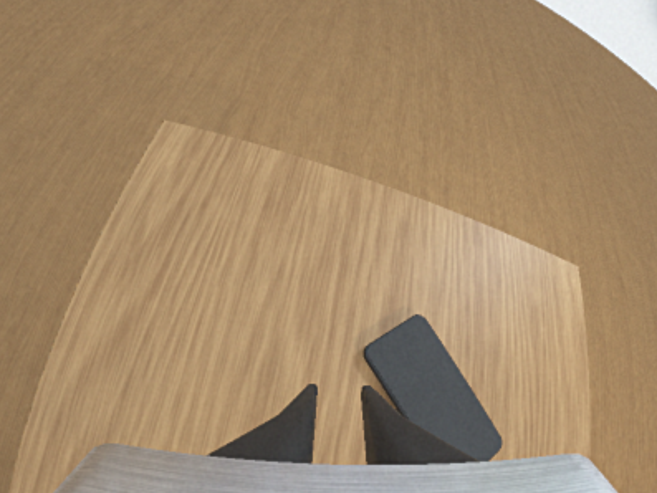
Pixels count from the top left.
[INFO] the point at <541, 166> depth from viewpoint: 179.2 cm
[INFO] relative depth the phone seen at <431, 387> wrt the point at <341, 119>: -115.6 cm
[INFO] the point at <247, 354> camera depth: 32.0 cm
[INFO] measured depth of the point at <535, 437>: 35.5 cm
